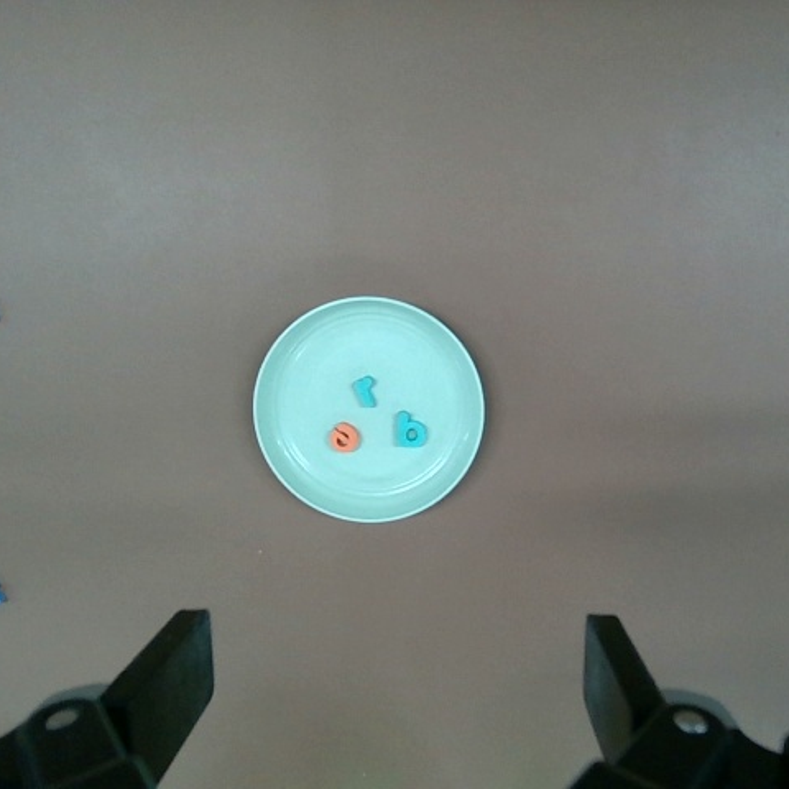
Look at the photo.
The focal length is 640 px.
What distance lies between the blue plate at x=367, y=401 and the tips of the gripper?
41.0 centimeters.
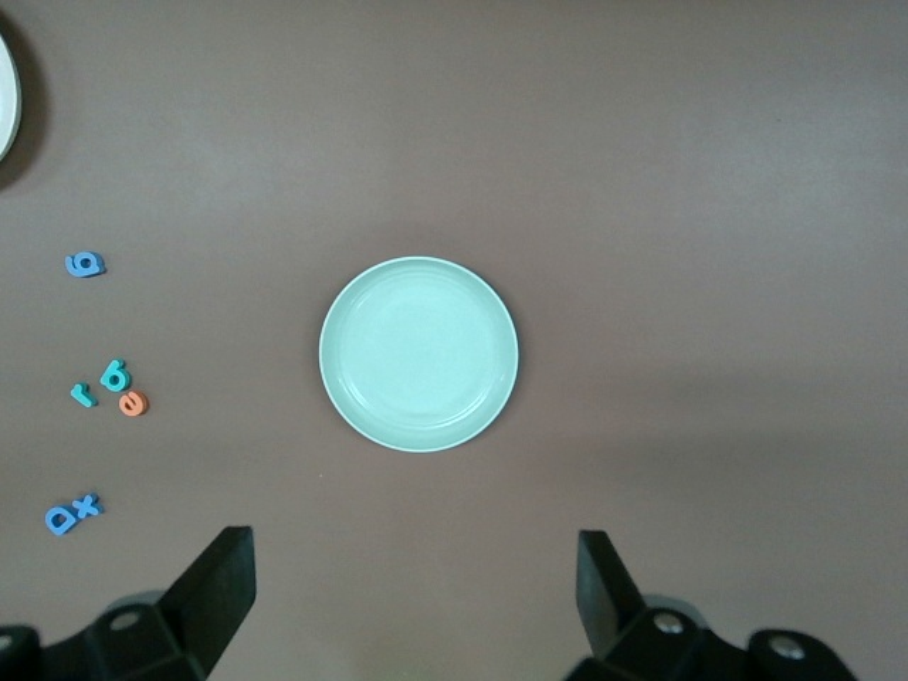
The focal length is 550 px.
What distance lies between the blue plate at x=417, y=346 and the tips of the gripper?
40.8 centimeters.
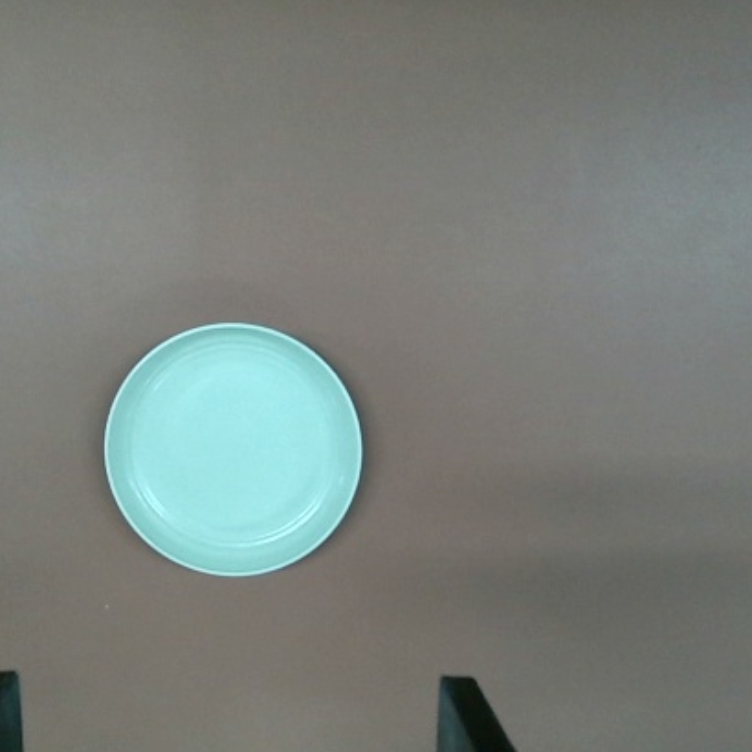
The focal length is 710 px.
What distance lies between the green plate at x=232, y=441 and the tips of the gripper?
40.9 centimeters.
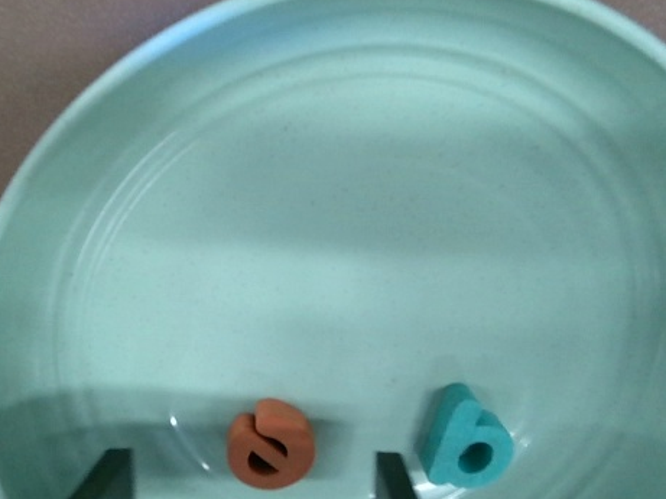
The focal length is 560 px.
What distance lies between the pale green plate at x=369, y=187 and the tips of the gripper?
9.0 centimeters.
